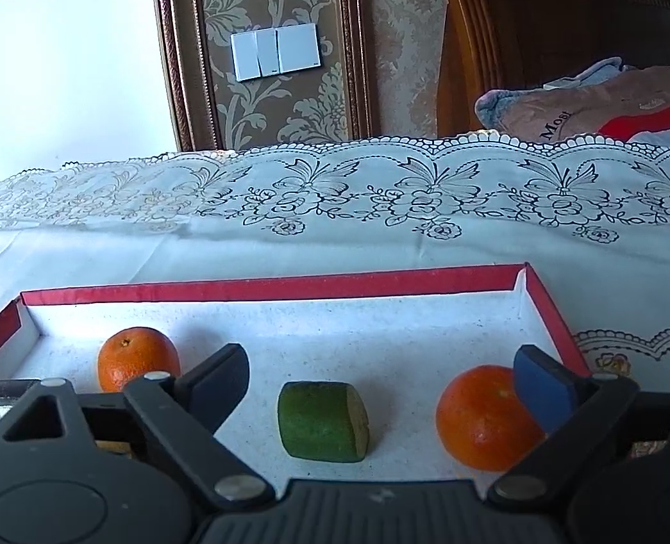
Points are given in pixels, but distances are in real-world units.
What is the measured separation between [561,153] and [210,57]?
62.3 centimetres

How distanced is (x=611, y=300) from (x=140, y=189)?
474 millimetres

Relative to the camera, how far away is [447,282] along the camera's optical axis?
9.57 inches

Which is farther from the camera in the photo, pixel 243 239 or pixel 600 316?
pixel 243 239

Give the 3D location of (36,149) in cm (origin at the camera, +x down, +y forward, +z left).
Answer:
(-21.2, 74.2, 56.1)

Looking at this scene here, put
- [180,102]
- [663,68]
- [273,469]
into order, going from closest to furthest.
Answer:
[273,469] < [180,102] < [663,68]

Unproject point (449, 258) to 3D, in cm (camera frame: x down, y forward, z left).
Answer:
(-0.9, 31.3, -7.6)

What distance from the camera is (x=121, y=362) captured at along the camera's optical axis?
211mm

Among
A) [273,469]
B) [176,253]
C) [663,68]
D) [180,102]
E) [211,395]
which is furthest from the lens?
[663,68]

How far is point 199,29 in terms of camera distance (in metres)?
0.737

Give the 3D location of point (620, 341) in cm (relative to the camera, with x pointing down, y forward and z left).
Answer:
(4.0, 22.1, -15.0)

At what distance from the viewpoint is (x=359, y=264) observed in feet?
1.054

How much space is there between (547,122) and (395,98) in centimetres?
36.9

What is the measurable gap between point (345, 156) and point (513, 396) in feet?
1.227

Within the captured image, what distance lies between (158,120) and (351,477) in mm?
779

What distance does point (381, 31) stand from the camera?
3.206ft

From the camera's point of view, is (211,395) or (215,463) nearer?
(215,463)

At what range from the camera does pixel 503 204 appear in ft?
1.229

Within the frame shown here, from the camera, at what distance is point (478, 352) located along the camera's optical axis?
0.753ft

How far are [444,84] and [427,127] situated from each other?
0.120 meters

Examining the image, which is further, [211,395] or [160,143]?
[160,143]

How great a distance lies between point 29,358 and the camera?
10.29 inches

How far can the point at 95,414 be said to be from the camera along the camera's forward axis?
8.1 cm
